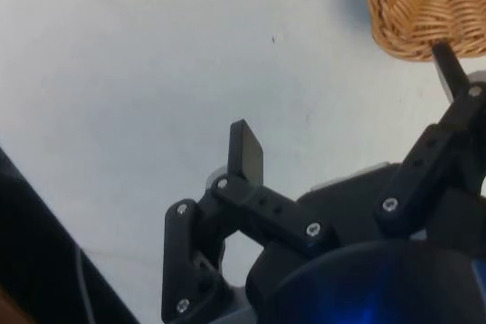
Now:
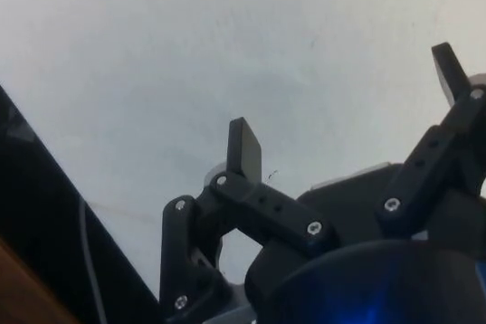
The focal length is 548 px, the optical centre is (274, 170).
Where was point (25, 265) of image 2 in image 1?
[26, 315]
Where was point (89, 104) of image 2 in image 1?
[94, 173]
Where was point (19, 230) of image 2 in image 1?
[14, 271]
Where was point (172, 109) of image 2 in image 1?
[174, 176]
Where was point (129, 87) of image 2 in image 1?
[134, 157]
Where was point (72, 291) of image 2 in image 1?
out of view
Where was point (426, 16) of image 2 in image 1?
[412, 93]
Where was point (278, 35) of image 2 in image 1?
[275, 111]
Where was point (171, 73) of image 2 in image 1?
[174, 145]
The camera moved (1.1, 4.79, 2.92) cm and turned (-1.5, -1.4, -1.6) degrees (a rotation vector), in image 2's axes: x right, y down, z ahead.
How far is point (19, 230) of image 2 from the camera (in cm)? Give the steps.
Same point in image 1: (14, 271)
Lens distortion: small
Corrected for the turn = (14, 271) rotated by (1.5, 1.4, 1.6) degrees = (29, 248)
Shift in y = 248 - 230 = 18 px
Pixels from centre = 248 - 170 = 78 px
Depth = (focal length * move down - pixels from centre * move ahead) / shift = (548 * 4.79 - 78 * 2.92) / 18 = (2624.92 - 227.76) / 18 = 2397.16 / 18 = 133.2 cm
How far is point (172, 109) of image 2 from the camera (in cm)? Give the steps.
Same point in image 1: (174, 176)
Lens distortion: small
Corrected for the turn = (174, 176) rotated by (1.5, 1.4, 1.6) degrees = (188, 159)
Shift in y = 159 - 109 = 50 px
Pixels from centre = 159 - 170 = -11 px
Depth = (focal length * move down - pixels from centre * move ahead) / shift = (548 * 4.79 - (-11) * 2.92) / 50 = (2624.92 - (-32.12)) / 50 = 2657.04 / 50 = 53.1 cm
